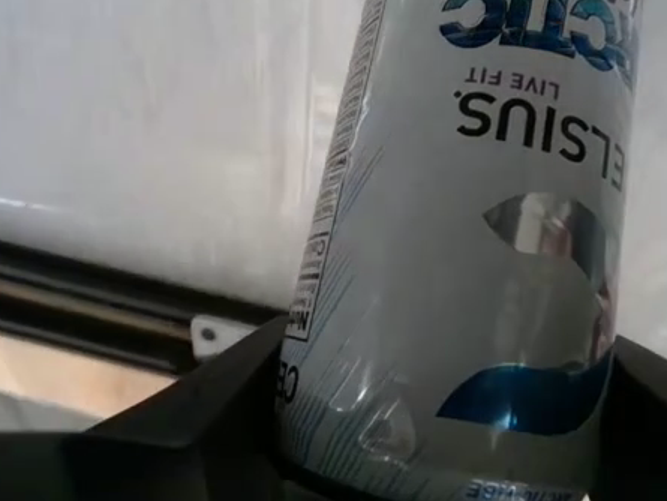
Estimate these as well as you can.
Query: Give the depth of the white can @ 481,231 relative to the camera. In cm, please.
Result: 5.8 cm
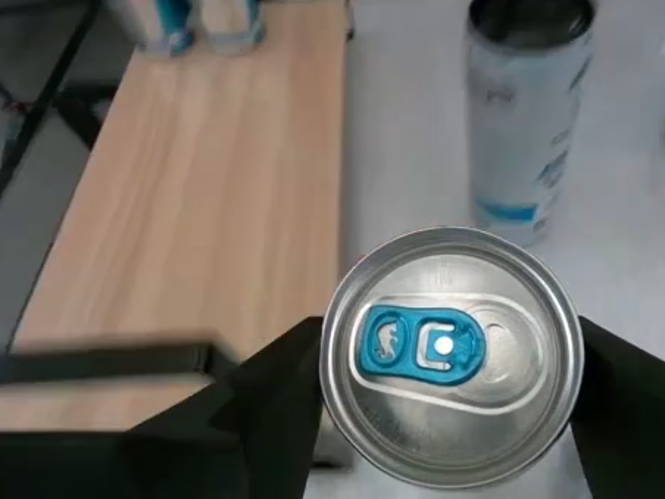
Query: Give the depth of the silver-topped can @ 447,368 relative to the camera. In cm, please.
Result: 8.8 cm
